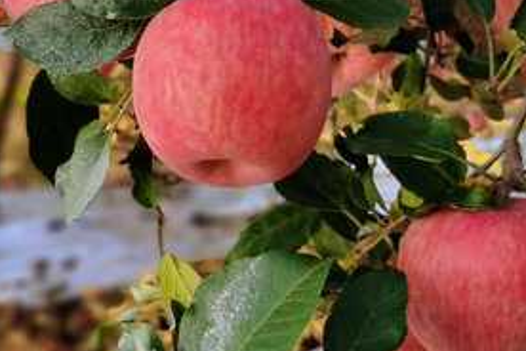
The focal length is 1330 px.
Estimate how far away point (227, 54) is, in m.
0.555
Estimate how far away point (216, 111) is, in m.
0.558
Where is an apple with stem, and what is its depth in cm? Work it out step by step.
Position in the image: (233, 84)
Endpoints: (168, 165), (300, 0)
Span in pixels = √((300 - 168)² + (165 - 0)²) = 211 px
Actual span ≈ 8.9 cm
Distance = focal length × actual span / span in pixels = 1330 × 8.9 / 211 = 56.1 cm
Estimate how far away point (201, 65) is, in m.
0.554
